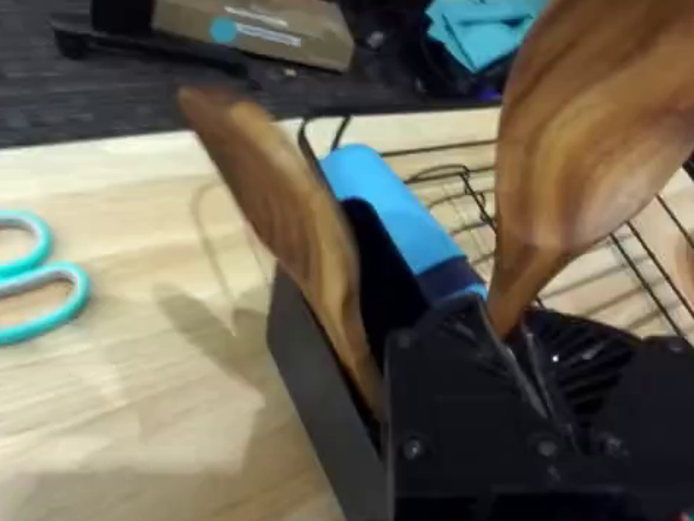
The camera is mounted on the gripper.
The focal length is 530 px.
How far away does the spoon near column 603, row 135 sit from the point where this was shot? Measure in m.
0.156 m
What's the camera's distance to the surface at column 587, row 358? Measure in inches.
6.1 in
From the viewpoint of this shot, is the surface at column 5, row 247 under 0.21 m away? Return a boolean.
false
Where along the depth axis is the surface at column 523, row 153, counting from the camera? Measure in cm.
16.7 cm
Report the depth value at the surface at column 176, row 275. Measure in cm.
34.5 cm
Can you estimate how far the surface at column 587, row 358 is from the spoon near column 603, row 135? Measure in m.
0.067 m
